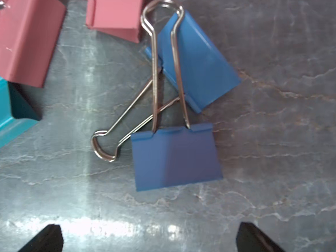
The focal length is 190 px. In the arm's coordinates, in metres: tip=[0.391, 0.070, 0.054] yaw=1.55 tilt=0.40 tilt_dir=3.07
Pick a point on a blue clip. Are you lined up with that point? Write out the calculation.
Blue clip: pixel (176, 159)
Spot straight below the gripper: (146, 199)
Offset right in the picture ≈ 0.016 m
Offset up in the picture ≈ 0.031 m
Picture right, in the arm's axes = (cos(yaw), sin(yaw)) = (cos(1.55), sin(1.55)) = (0.021, 1.000)
Picture up, in the arm's axes = (-sin(yaw), cos(yaw)) = (-1.000, 0.021)
Move = offset right * picture right + offset up * picture up = 0.016 * (0.021, 1.000) + 0.031 * (-1.000, 0.021) = (-0.031, 0.017) m
New position = tip + move = (0.391, 0.070) + (-0.031, 0.017) = (0.360, 0.087) m
Distance to move = sqrt((-0.031)^2 + 0.017^2) = 0.035 m
Lined up (within 0.02 m)? 0.035 >= 0.02, so no
